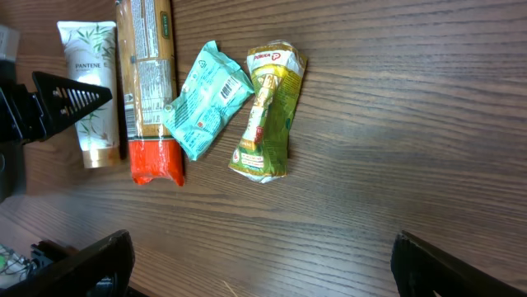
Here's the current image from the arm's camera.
Suppose the tube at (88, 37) gets nudged to the right in the picture; would it end up more centred? Answer in JSON.
Answer: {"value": "yes"}
Turning the picture a quarter turn clockwise, is the tube then above or below the teal packet at (216, 90)? Answer in JSON.
Answer: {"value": "above"}
If you slide a sheet of paper up over the printed photo from its bottom edge, which of the teal packet at (216, 90) or the tube gets hidden first? Answer in JSON.
Answer: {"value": "the teal packet"}
Cropping slivers off the image's upper edge, which object is lost sooner, the tube or the teal packet at (216, 90)? Answer in JSON.
Answer: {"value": "the tube"}
Which of the green tea packet at (275, 60) or the tube would a ball rolled straight from the camera at constant speed take longer to hit, if aimed at each in turn? Answer in JSON.
Answer: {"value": "the tube"}
Seen from the wrist camera, if the teal packet at (216, 90) were carried over to a box held by the gripper, which way would the teal packet at (216, 90) move, left or right? Answer in JSON.
Answer: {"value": "right"}
